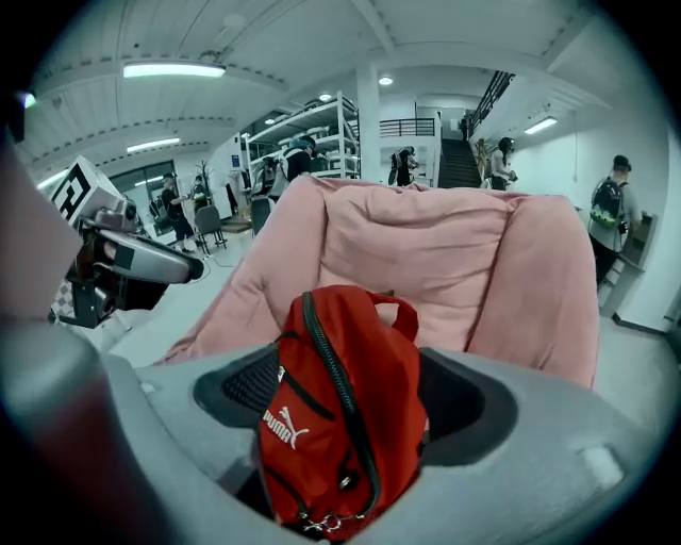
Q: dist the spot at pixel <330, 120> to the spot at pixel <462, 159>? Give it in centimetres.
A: About 447.6cm, straight-line.
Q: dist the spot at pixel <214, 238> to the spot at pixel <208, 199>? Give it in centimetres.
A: About 93.5cm, straight-line.
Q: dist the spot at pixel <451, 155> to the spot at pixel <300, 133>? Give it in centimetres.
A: About 462.0cm, straight-line.
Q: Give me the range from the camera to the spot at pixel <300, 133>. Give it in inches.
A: Close to 82.9in.
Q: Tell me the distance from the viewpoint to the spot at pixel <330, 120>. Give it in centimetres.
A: 175.6cm from the camera.
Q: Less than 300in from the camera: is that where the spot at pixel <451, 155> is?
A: yes
